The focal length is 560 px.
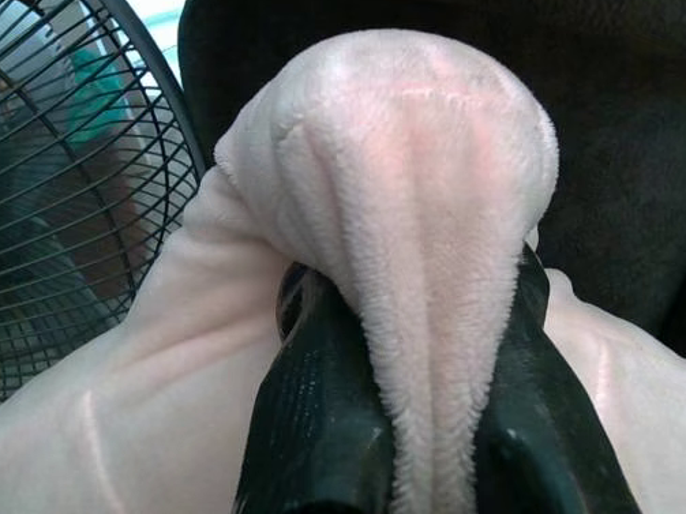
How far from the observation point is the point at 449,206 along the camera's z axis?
0.06m

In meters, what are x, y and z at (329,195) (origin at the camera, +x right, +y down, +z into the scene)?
(-0.001, -0.007, 0.062)

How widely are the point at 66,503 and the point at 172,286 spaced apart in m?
0.05

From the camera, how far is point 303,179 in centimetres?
6.3

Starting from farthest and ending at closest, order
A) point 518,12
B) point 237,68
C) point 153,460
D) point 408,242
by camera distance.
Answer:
1. point 237,68
2. point 518,12
3. point 153,460
4. point 408,242

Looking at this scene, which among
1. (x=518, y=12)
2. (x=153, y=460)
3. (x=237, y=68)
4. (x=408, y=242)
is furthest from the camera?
(x=237, y=68)

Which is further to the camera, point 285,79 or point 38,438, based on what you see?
point 38,438

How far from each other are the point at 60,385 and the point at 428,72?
0.11 metres

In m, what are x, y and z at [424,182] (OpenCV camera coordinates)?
(0.009, -0.008, 0.060)

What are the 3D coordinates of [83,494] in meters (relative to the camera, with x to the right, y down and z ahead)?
(-0.054, 0.050, 0.120)

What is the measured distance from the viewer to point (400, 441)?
0.06 meters

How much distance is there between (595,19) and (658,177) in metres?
0.11

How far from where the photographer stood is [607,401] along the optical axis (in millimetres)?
113

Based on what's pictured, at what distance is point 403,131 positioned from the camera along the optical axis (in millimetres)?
60

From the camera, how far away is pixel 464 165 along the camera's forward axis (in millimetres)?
60

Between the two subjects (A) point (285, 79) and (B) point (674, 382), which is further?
(B) point (674, 382)

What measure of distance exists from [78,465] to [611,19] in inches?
6.56

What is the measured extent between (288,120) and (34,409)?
0.353 feet

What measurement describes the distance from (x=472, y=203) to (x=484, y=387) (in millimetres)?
20

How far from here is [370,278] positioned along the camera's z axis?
0.197ft

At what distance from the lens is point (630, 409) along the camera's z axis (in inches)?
4.52

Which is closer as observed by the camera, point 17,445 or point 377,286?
point 377,286

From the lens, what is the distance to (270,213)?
0.07 metres
